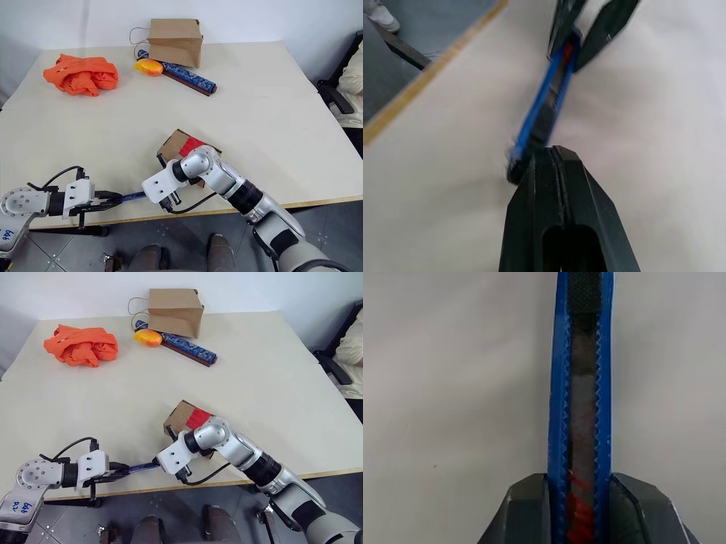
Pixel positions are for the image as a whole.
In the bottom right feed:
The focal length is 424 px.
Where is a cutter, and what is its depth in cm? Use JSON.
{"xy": [580, 418], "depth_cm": 9.9}
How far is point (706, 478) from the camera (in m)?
0.11
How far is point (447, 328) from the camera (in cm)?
12.4
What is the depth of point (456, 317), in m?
0.12
